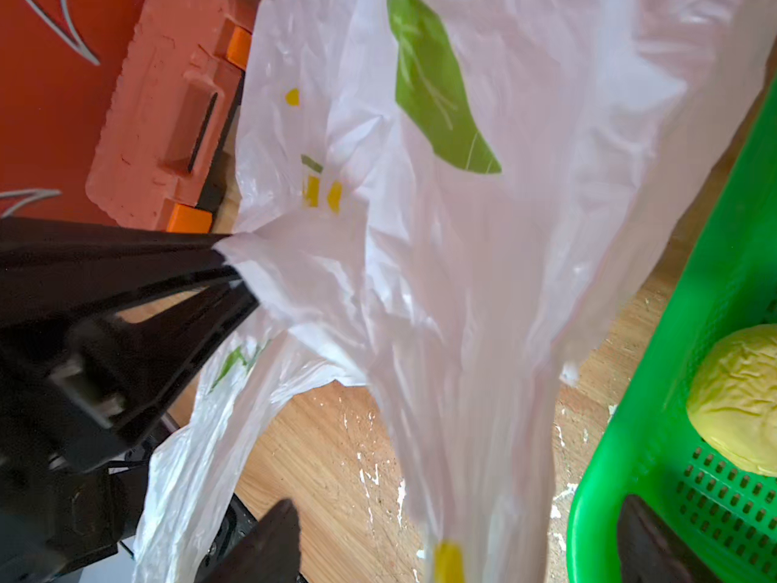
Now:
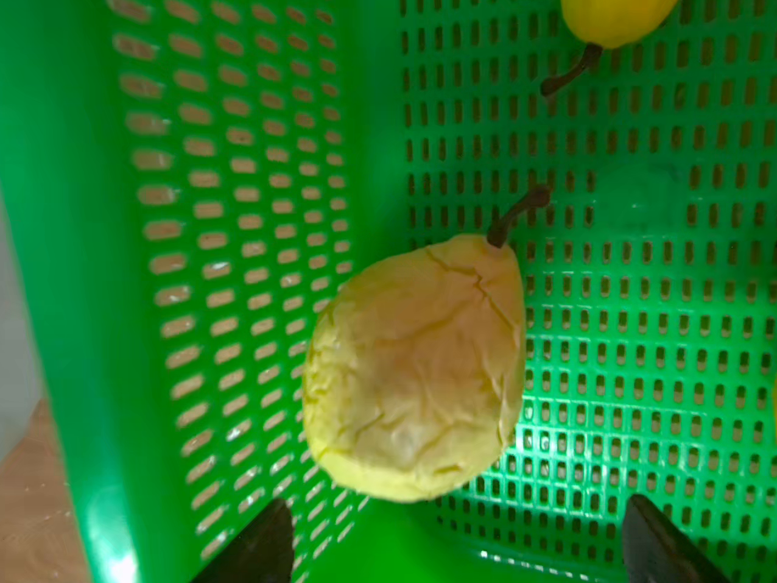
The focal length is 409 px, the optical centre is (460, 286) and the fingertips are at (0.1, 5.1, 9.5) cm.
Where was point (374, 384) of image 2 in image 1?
out of view
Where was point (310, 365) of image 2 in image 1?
[743, 359]
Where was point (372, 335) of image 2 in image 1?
out of view
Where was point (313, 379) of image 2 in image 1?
[743, 367]
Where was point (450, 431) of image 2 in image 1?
out of view
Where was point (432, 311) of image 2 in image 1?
out of view
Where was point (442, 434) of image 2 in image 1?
out of view
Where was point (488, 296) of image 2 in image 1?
out of view
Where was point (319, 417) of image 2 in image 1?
[741, 388]
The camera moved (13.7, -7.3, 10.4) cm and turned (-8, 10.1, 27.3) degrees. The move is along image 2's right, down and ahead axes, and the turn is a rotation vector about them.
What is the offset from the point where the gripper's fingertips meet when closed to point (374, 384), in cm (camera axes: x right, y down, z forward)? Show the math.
Same point in image 1: out of view, so can't triangulate
Depth by eye: about 10.2 cm
Right of the camera: about -2.1 cm
Down from the camera: about 2.3 cm
From the fingertips = (right, down, depth) - fingertips = (-2.1, 2.3, 10.2) - (0.1, 5.1, 9.5) = (-2.2, -2.8, 0.7) cm
Between the fingers? no
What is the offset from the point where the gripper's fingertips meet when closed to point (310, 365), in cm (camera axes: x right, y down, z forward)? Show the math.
Same point in image 1: (743, 359)
Lens distortion: small
Corrected for the turn = (743, 359) rotated by (8, -10.1, -27.3) degrees = (640, 190)
Disparity in x = 640 - 310 = 330 px
Pixels from centre = 640 - 460 = 180 px
Depth = (focal length * move right - pixels from centre * move ahead) / disparity = (409 * 13.7 - 180 * 10.4) / 330 = (5603.3 - 1872) / 330 = 3731.3 / 330 = 11.3 cm
Right of the camera: about -4.1 cm
Down from the camera: about 2.0 cm
From the fingertips = (right, down, depth) - fingertips = (-4.1, 2.0, 11.3) - (0.1, 5.1, 9.5) = (-4.2, -3.1, 1.8) cm
Between the fingers? no
